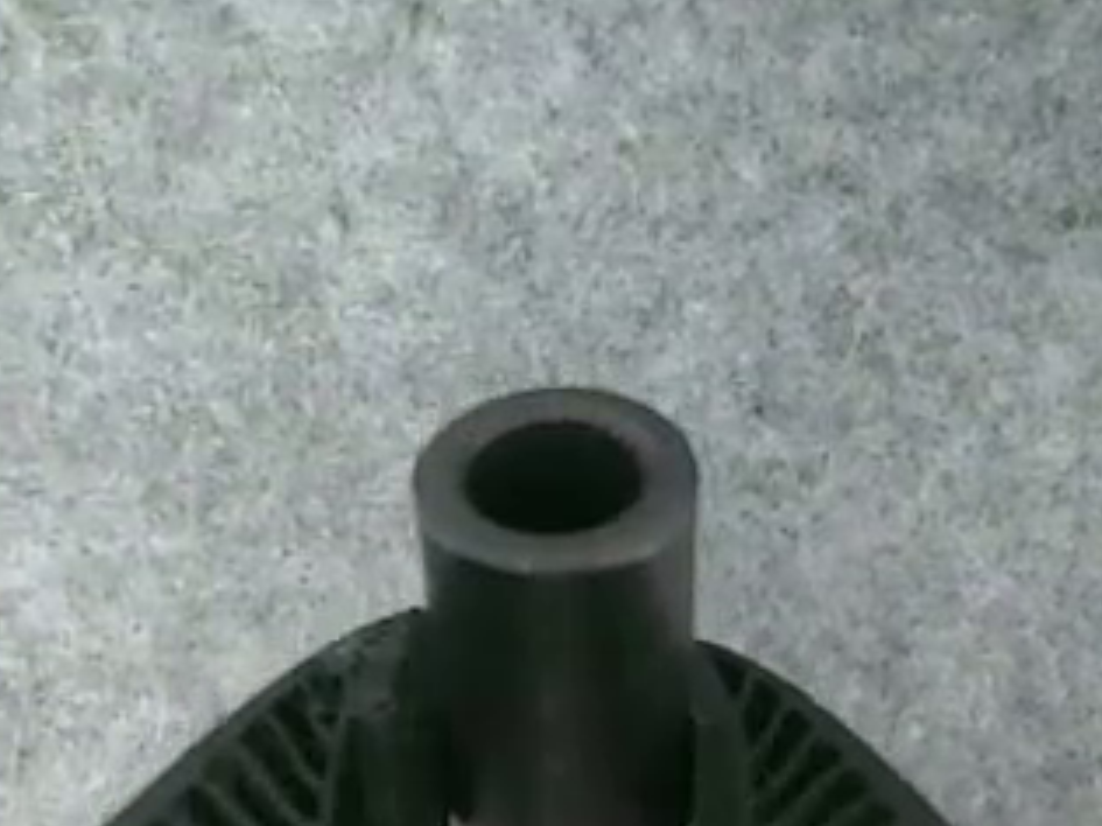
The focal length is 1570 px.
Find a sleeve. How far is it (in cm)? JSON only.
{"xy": [554, 631], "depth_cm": 11.2}
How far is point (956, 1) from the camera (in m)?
0.24
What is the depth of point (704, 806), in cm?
12.4
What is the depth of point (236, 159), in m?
0.25
